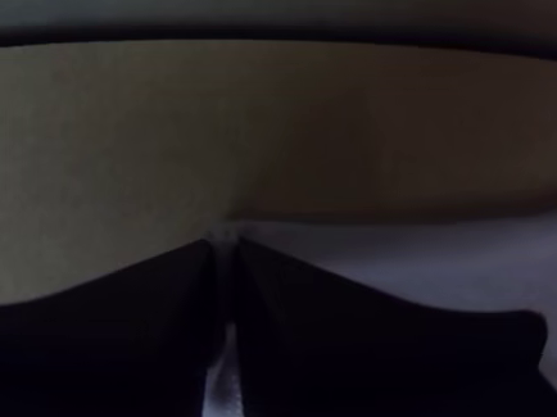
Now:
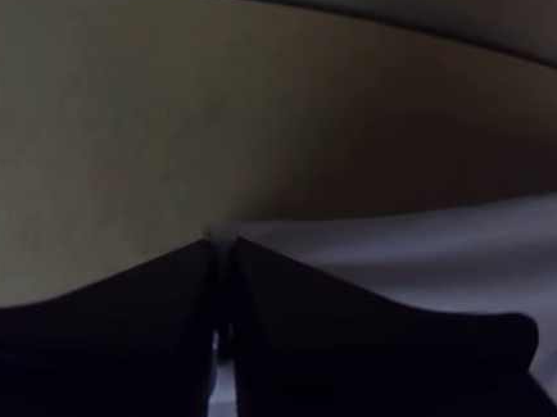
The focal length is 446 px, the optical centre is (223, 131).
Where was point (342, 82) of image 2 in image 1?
[421, 167]
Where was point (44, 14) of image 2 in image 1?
out of view
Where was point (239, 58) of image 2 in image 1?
[237, 148]
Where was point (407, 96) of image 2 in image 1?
[524, 170]
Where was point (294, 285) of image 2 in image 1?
on the gripper
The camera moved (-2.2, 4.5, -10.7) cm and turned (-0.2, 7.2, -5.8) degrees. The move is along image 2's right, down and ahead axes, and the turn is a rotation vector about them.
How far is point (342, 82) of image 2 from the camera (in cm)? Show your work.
In image 1: (421, 167)
Lens distortion: too large to triangulate
Estimated depth ≈ 24.9 cm
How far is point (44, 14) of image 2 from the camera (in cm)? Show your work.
In image 1: out of view, so can't triangulate
Estimated depth ≈ 23.5 cm
